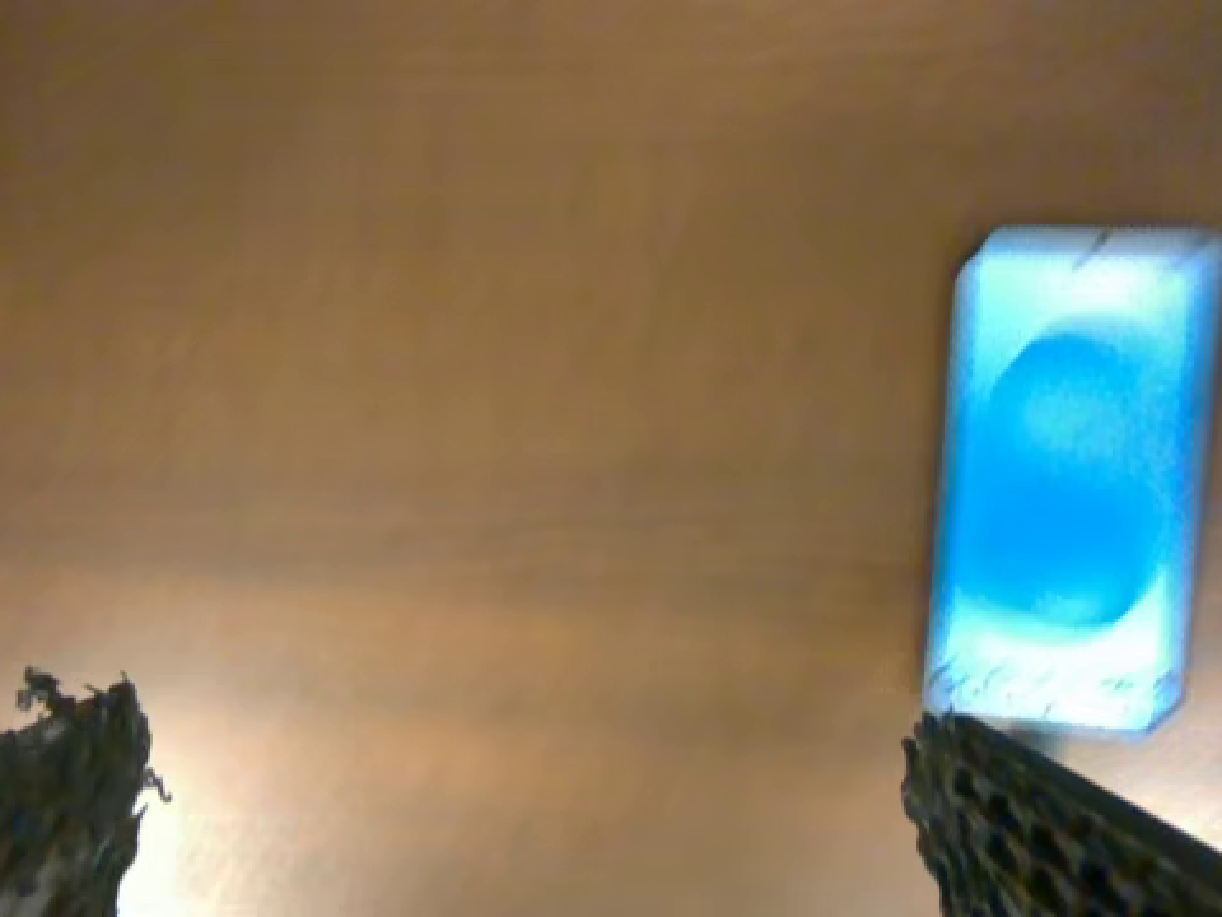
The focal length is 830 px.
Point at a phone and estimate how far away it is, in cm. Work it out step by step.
Pixel: (1088, 304)
Opposite edges: (1046, 730), (1096, 228)
Span in pixels = sqrt((1096 - 1046)^2 + (730 - 228)^2) = 504 px
Real span: about 17.2 cm
Distance from the camera = focal length * real span / span in pixels = 830 * 17.2 / 504 = 28.3 cm
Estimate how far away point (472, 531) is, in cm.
31.3
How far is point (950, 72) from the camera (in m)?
0.281
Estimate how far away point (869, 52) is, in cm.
28.4
